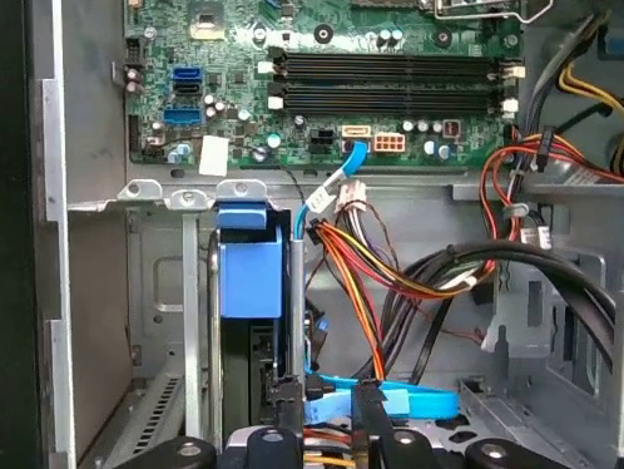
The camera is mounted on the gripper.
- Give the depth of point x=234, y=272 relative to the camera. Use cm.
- 17.6 centimeters from the camera.
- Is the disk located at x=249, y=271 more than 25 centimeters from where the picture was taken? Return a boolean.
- false
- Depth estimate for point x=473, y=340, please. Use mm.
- Point x=473, y=340 sits about 356 millimeters away.
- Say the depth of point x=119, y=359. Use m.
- It's about 0.295 meters away.
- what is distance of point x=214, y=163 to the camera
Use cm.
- Point x=214, y=163 sits about 25.9 centimeters away.
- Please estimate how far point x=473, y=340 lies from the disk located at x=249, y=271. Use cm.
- approx 23.3 centimeters
